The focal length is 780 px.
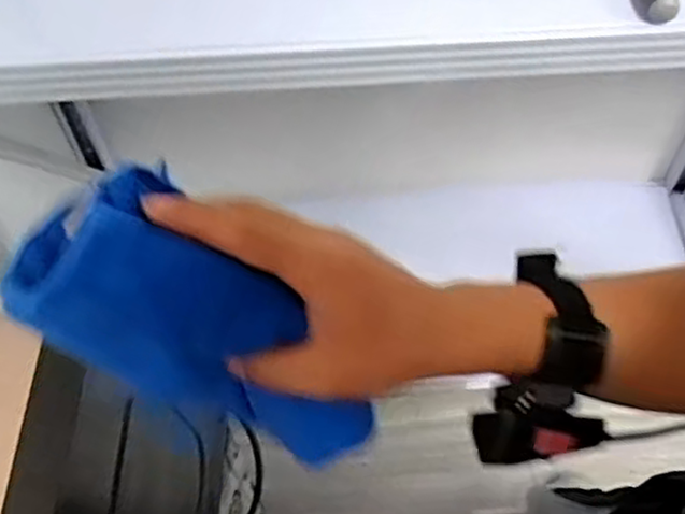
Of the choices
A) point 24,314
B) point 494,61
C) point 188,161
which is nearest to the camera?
point 24,314

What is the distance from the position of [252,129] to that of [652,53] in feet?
3.030

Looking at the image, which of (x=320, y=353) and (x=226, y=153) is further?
(x=226, y=153)

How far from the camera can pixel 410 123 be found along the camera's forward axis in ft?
5.005

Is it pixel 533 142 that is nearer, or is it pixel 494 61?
pixel 494 61

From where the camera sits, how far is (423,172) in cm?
161.6

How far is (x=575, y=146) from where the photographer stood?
1.548 meters

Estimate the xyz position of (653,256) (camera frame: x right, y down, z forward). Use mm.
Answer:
(651, -1, 1598)

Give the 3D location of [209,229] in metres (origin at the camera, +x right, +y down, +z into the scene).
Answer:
(-0.056, -0.012, 0.331)

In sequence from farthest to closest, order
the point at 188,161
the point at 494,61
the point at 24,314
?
1. the point at 188,161
2. the point at 494,61
3. the point at 24,314

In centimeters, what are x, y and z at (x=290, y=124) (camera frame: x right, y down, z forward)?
(-10.0, -25.8, 151.7)

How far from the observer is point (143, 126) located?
142.6cm

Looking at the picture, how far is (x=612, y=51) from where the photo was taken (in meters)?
0.734

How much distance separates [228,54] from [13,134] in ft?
2.181

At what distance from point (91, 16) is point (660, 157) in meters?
1.089

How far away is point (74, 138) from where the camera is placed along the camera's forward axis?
51.92 inches

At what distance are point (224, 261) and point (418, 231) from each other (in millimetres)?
1270

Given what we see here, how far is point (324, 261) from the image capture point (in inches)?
13.83

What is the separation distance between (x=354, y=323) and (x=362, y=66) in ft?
1.452

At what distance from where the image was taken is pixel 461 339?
369mm

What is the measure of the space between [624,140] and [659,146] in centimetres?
7.3

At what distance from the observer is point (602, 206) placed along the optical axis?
1.549m

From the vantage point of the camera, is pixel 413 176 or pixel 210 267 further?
pixel 413 176
